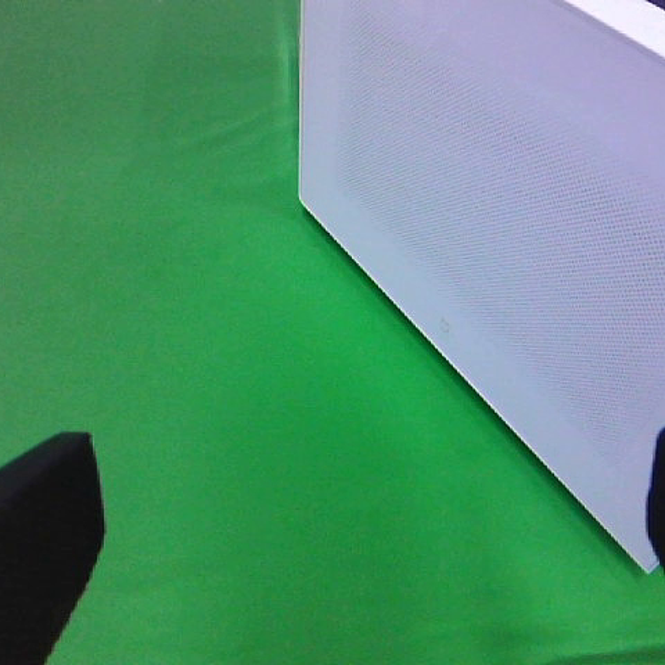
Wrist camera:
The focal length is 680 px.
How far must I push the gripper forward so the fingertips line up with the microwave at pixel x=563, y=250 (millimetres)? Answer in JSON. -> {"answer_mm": 181}
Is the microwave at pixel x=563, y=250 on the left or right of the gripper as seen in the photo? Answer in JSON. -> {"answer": "right"}
